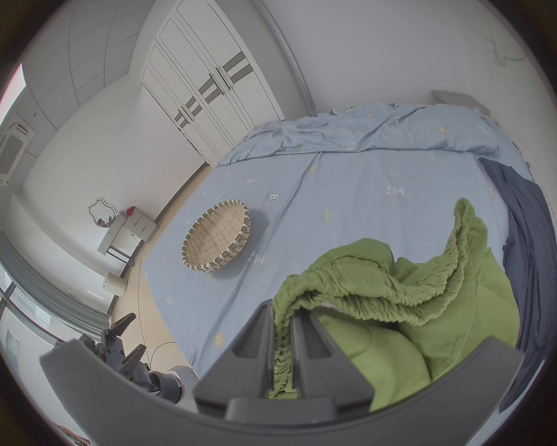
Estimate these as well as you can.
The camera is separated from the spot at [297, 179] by 55.0cm.
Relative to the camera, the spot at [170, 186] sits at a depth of 269.4cm.
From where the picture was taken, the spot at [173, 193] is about 278.7cm away.
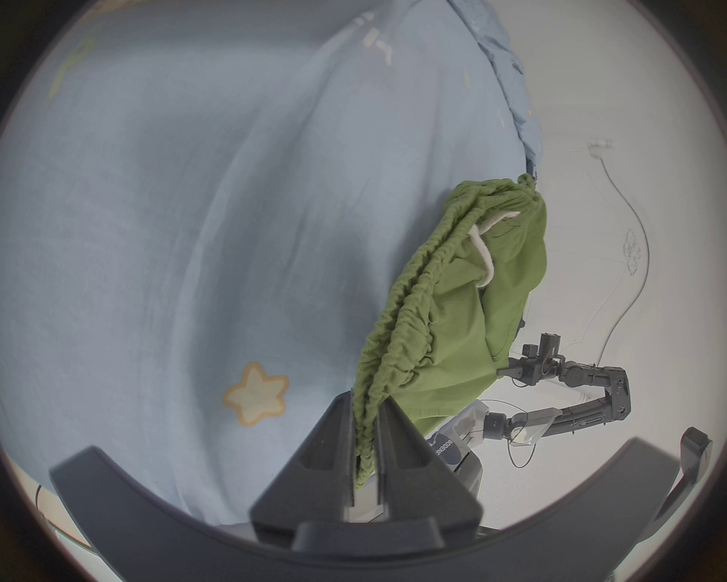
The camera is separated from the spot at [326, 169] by 8.9cm.
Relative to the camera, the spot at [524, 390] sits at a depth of 67.5cm.
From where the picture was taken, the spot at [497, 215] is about 14.2cm away.
